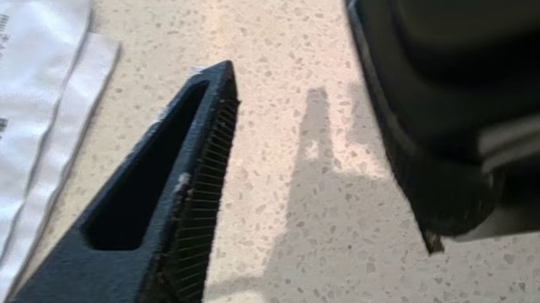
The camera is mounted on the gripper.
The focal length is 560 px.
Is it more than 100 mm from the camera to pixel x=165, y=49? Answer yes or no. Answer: yes
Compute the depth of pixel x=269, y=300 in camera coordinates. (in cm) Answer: I'd estimate 25.1 cm.
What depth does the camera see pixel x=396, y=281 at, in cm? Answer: Around 22.5 cm.
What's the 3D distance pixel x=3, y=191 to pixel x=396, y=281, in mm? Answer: Best guess: 239 mm.
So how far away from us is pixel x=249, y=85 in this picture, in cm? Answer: Somewhere near 28.2 cm.
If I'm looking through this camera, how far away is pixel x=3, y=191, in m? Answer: It's roughly 0.346 m from the lens.
